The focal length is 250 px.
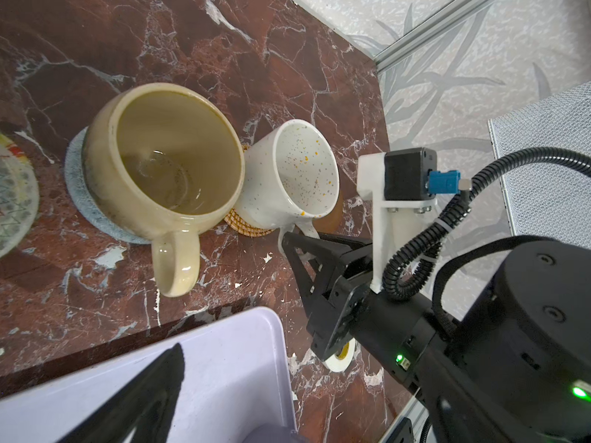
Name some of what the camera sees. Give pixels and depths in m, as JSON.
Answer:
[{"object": "cream-yellow mug", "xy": [173, 164], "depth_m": 0.239}, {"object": "golden-tan rattan coaster", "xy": [242, 226], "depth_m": 0.291}, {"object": "grey-blue woven coaster", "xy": [82, 199], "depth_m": 0.196}]

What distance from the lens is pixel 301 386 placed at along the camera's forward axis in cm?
31.7

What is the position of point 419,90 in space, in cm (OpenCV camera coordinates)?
(31.1, -30.7, 61.6)

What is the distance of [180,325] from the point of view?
23.5 centimetres

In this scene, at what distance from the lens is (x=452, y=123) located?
56.9 centimetres

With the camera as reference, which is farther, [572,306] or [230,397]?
[230,397]

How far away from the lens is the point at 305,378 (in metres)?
0.324

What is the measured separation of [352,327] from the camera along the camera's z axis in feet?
0.605

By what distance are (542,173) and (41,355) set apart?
2.386 feet

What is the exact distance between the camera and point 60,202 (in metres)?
0.193

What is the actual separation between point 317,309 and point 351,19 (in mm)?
603

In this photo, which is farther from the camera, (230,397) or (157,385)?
(230,397)

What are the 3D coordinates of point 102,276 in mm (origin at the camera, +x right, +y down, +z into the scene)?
(-154, 41, 203)

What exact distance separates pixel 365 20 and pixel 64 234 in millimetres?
646

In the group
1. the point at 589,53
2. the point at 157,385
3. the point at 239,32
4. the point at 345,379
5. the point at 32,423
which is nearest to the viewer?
the point at 157,385

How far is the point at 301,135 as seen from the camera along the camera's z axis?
25.5 cm

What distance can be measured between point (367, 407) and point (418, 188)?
15.25 inches

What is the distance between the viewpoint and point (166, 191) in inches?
9.61
